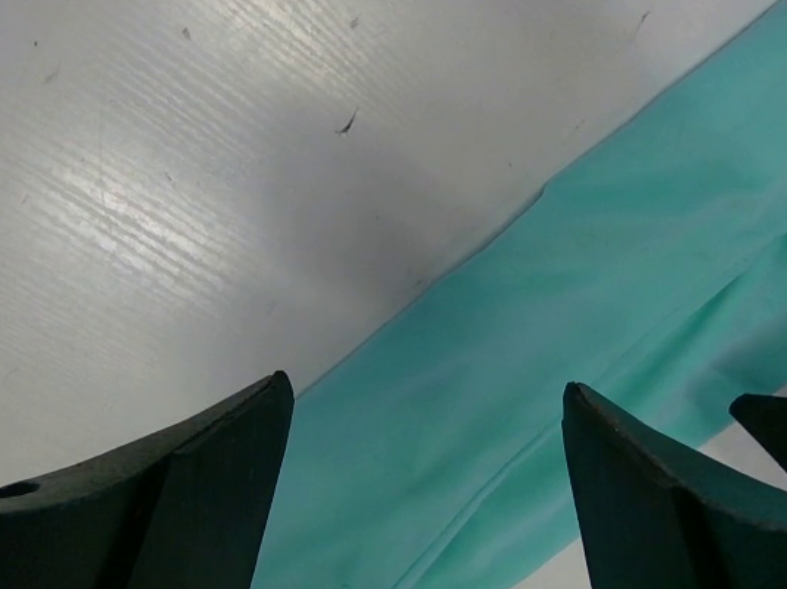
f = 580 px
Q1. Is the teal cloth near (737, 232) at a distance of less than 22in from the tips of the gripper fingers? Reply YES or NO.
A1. YES

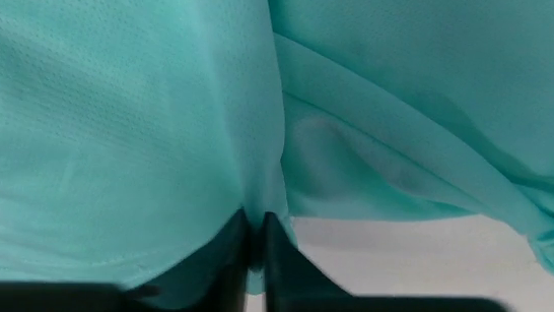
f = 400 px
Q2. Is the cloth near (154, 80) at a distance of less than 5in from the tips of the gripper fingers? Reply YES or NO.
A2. YES

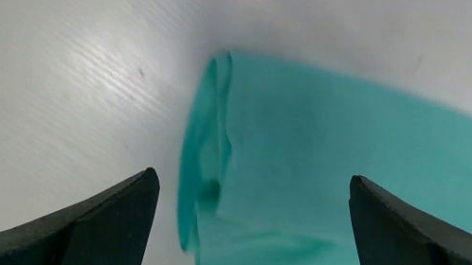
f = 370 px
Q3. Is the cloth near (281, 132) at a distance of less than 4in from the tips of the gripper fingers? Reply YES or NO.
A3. NO

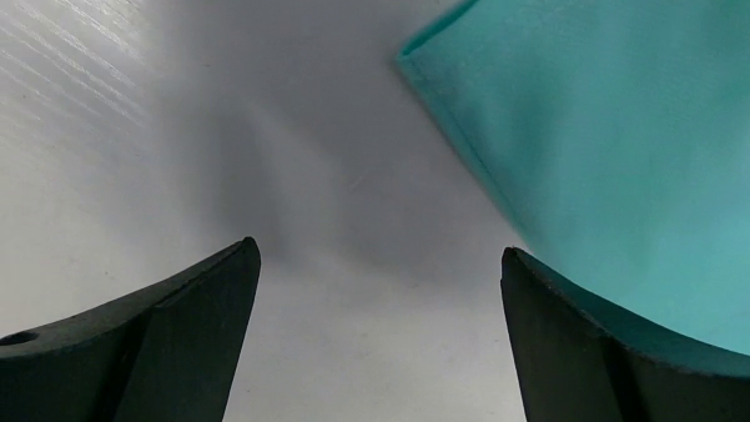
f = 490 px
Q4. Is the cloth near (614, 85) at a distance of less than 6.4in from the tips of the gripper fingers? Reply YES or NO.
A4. YES

